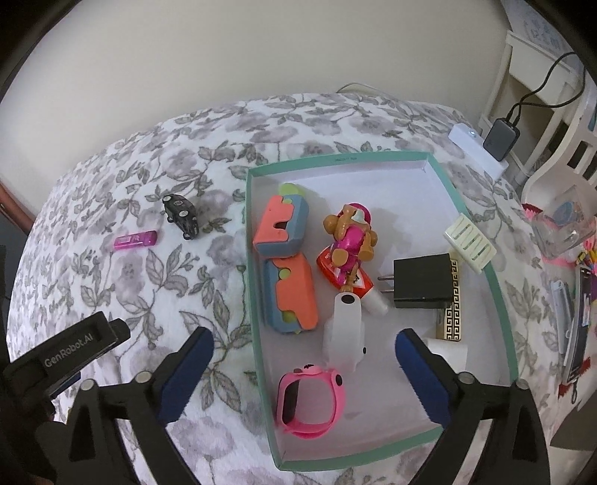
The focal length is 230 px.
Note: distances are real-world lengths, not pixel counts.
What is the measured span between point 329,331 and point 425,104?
489mm

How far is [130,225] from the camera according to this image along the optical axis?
25.9 centimetres

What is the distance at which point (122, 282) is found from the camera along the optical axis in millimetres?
222

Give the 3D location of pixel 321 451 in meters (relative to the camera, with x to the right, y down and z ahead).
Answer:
(0.015, 0.157, 0.143)

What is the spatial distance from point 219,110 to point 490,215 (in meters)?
0.499

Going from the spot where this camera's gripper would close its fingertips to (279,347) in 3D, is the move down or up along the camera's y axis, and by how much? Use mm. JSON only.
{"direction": "down", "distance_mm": 35}

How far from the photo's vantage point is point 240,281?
0.702 ft

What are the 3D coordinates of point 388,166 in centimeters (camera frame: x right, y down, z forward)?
(10.6, -12.0, 25.3)

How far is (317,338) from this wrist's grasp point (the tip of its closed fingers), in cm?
6.3

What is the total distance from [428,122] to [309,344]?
0.417m

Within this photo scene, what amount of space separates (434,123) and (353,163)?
23.9cm

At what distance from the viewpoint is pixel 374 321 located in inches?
7.37

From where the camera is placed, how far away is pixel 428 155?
238 mm

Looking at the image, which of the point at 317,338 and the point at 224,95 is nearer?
the point at 317,338

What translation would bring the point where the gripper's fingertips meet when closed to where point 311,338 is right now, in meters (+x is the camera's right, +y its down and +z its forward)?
(0.007, 0.027, 0.056)

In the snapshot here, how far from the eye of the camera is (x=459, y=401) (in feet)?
0.179

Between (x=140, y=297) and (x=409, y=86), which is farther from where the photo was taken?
(x=409, y=86)

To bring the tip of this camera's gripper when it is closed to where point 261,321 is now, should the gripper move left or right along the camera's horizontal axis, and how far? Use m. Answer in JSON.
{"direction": "left", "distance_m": 0.034}

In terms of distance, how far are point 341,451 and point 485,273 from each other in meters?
0.215

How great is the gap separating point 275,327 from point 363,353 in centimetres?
7.5

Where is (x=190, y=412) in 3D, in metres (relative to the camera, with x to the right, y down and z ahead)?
(-0.104, 0.140, 0.162)

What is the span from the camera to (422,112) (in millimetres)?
330

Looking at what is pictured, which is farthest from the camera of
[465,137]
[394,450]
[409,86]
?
[409,86]

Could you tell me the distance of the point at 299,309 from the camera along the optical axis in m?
0.176

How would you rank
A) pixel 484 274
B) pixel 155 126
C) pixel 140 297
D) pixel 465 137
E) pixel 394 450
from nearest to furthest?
1. pixel 394 450
2. pixel 484 274
3. pixel 140 297
4. pixel 465 137
5. pixel 155 126

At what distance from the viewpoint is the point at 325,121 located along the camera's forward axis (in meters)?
0.313

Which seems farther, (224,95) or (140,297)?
(224,95)
